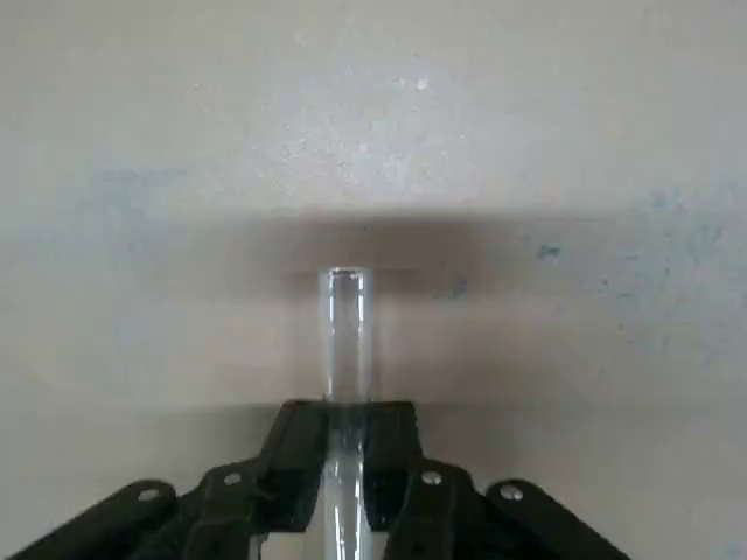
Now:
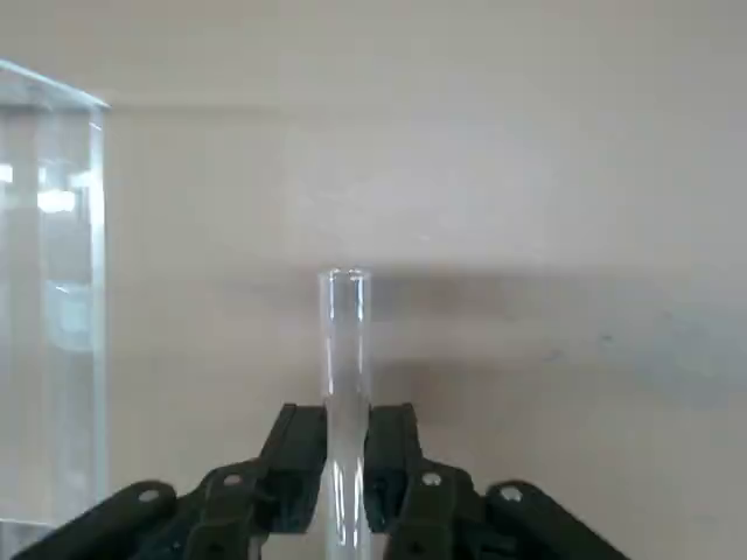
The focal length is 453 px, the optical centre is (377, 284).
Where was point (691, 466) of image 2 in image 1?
[693, 468]
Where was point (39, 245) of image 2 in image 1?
out of view
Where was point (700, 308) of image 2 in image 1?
[711, 187]
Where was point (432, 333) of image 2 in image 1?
[229, 263]
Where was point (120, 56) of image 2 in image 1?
out of view
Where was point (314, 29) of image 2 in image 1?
out of view
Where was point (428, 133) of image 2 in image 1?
out of view
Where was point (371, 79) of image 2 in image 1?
out of view
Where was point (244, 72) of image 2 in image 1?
out of view
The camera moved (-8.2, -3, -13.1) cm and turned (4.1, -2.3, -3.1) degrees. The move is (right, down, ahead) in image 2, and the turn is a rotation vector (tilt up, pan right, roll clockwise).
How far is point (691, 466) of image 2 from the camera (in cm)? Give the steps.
Same point in image 1: (693, 468)
Lens distortion: small
Without the rotation = (693, 468) rotated by (-4.1, 2.3, 3.1) degrees = (720, 532)
Parallax in y = 532 − 466 = 66 px
Pixels from centre = 532 − 284 = 248 px
Depth = (focal length × move down − pixels from centre × move ahead) ÷ parallax = (453 × (-3) − 248 × (-13.1)) ÷ 66 = (-1359 − (-3248.8)) ÷ 66 = 1889.8 ÷ 66 = 28.6 cm
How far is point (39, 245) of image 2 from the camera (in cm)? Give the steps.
Same point in image 1: out of view, so can't triangulate
Estimated depth ≈ 31.7 cm
